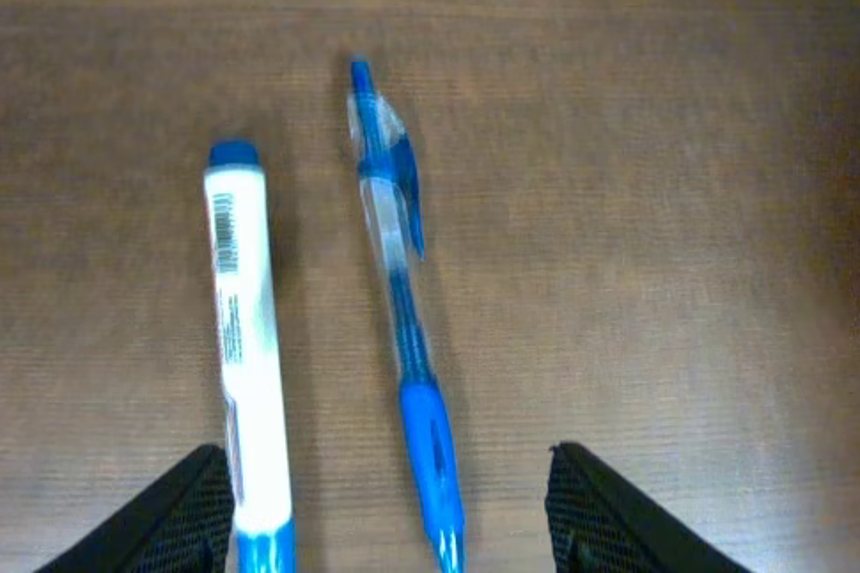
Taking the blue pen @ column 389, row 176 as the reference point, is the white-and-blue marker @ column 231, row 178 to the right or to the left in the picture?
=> left
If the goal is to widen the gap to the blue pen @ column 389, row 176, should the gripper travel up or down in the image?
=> down
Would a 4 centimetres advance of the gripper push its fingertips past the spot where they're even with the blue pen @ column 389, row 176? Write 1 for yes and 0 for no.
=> 0
